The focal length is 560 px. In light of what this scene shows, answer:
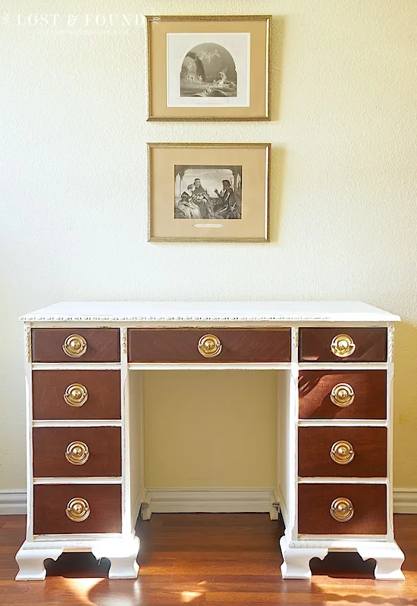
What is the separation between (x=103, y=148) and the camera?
8.47 feet

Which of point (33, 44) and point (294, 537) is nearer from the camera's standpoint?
point (294, 537)

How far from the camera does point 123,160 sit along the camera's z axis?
2.59 meters

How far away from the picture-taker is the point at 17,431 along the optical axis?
8.79ft

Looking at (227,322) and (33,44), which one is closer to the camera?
(227,322)

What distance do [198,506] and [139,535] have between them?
340 mm

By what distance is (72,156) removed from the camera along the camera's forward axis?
2.59 metres

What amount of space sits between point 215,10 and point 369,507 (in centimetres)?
224

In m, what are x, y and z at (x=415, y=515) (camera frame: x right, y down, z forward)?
(0.98, 1.01, 2.64)

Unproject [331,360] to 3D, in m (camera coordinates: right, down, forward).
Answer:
(0.46, 0.22, 2.09)

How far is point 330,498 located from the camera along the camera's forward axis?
6.89ft

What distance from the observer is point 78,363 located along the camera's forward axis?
2.09 meters

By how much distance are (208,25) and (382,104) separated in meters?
0.87

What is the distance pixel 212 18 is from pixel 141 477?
83.9 inches

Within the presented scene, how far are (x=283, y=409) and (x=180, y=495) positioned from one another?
2.32 feet

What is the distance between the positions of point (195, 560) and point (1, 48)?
2.39 m

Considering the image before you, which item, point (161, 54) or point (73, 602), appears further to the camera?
point (161, 54)

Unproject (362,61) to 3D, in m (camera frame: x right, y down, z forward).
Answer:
(0.70, -1.10, 2.54)

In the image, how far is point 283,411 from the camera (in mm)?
2406

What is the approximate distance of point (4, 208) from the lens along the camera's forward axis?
103 inches

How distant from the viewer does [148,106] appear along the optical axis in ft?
8.37
